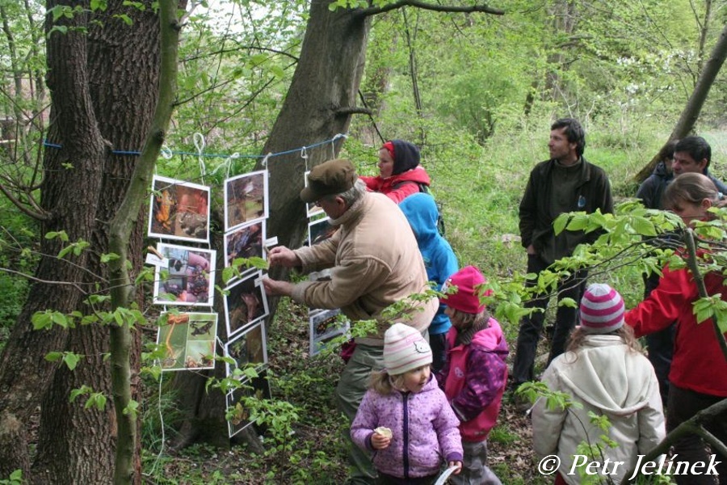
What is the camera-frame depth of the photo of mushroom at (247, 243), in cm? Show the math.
Edge pixels: (265, 220), (225, 266)
Physical size parallel to the image plane ≈ 34.9 cm
Size in pixels = √((265 − 225)² + (266 − 220)²) = 61 px
Focal length ≈ 660 px
Depth = focal length × physical size ÷ size in pixels = 660 × 34.9 ÷ 61 = 377.6 cm
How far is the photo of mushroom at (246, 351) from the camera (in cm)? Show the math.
Edge pixels: (263, 320), (227, 375)
Physical size parallel to the image plane ≈ 39.7 cm
Size in pixels = √((263 − 227)² + (375 − 320)²) = 66 px
Depth = focal length × physical size ÷ size in pixels = 660 × 39.7 ÷ 66 = 397.0 cm
